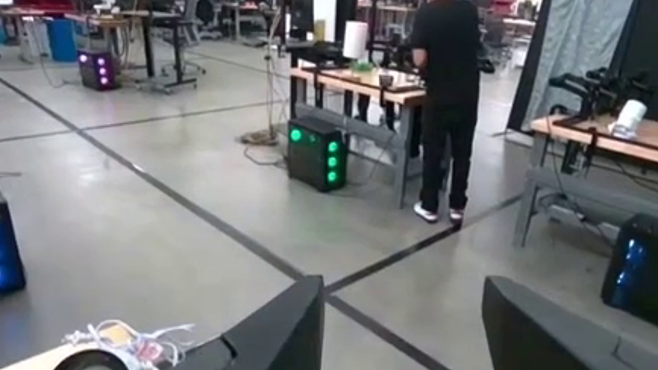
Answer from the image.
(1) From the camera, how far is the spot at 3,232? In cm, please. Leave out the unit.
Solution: 237.1
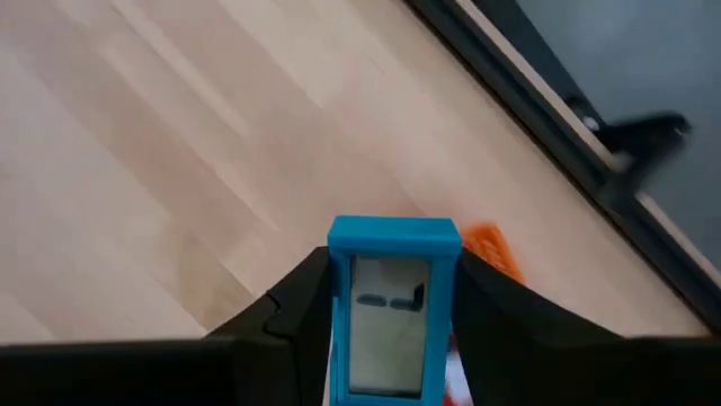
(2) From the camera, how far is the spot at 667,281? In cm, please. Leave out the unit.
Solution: 27.8
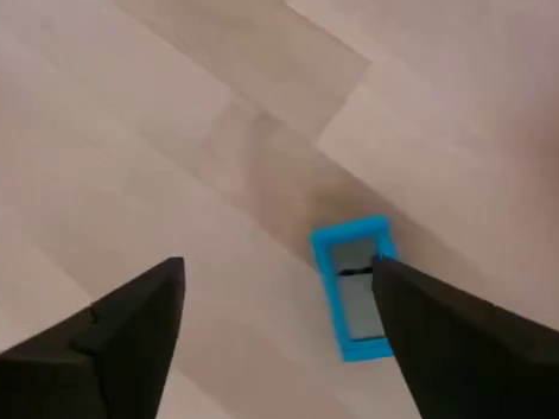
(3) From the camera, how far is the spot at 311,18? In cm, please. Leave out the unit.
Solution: 18.1
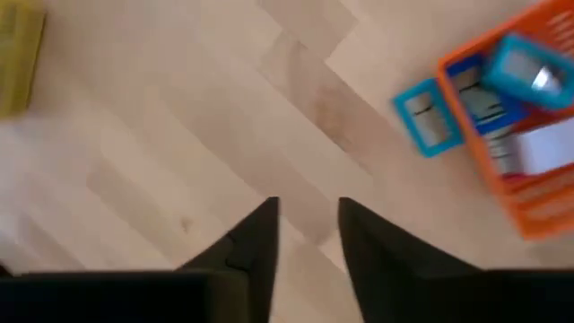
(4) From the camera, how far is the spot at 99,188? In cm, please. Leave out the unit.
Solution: 33.2
